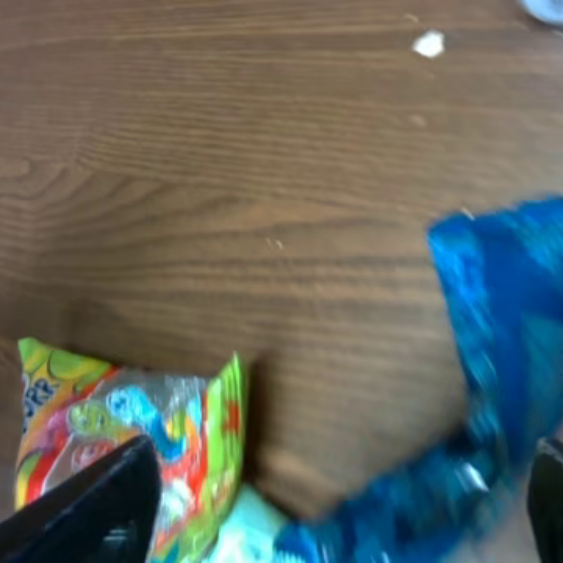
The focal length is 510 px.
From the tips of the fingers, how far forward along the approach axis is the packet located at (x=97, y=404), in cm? 12.3 cm
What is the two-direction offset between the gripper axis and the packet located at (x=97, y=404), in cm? left: 11.8 cm, down: 8.4 cm
